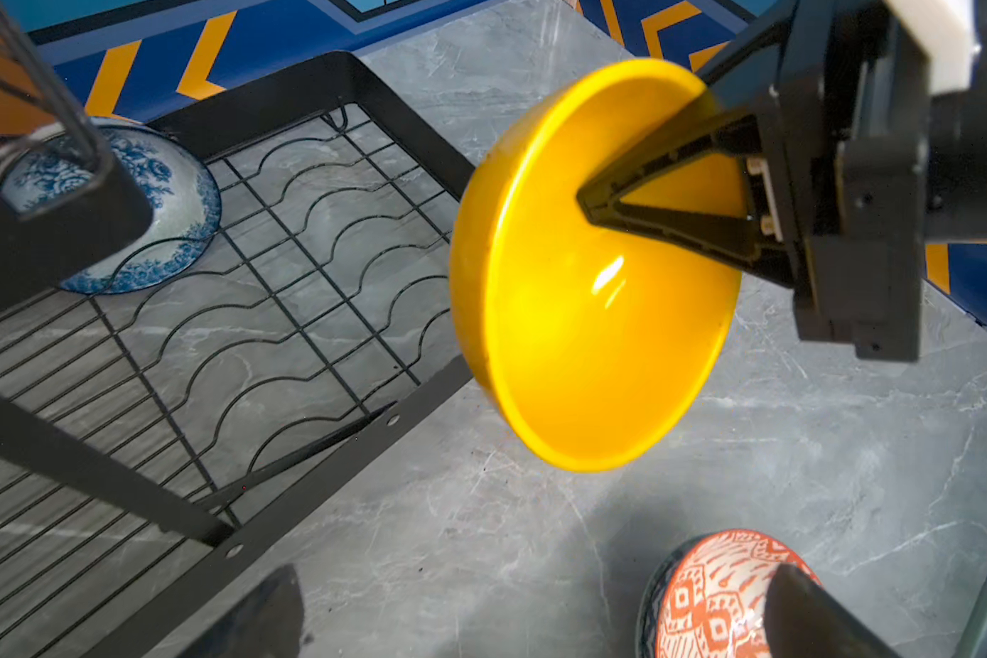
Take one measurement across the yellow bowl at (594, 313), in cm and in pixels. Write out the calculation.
Real span ≈ 10.4 cm
Opposite edges: (558, 93), (628, 461)
Span in pixels = √((628 - 558)² + (461 - 93)²) = 375 px
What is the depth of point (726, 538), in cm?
26.4
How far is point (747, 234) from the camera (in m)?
0.157
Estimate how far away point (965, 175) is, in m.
0.107
